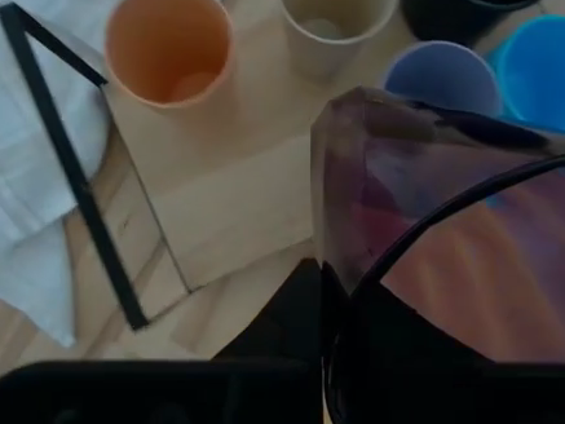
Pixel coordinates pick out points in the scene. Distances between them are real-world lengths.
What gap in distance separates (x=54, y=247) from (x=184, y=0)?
0.875 feet

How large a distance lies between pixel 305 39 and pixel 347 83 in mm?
108

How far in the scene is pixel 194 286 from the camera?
375mm

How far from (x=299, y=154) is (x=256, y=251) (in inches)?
3.78

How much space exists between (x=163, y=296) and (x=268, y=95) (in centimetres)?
21.8

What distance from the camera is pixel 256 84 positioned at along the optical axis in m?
0.384

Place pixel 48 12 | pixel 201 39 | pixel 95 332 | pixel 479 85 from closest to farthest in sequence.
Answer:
pixel 479 85, pixel 201 39, pixel 48 12, pixel 95 332

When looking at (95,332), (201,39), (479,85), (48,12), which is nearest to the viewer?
(479,85)

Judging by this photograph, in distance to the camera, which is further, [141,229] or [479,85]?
[141,229]

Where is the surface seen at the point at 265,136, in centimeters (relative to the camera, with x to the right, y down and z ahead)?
(-1.5, -6.9, 38.3)

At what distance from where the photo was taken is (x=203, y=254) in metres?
0.377

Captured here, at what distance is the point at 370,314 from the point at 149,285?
1.219 ft

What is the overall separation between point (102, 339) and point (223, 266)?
14.6 cm

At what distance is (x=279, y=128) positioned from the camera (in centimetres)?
38.3

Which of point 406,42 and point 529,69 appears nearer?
point 529,69

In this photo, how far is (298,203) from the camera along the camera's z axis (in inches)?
14.93

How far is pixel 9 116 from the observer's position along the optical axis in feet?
1.171

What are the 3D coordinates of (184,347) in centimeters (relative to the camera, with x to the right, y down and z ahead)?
(-9.7, 13.3, 41.4)

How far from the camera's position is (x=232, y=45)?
0.249 meters

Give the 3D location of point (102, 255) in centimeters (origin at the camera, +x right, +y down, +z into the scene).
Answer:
(-10.1, 2.4, 23.7)

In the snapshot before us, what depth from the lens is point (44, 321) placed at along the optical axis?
1.300 feet

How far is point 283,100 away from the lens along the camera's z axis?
38.4 centimetres
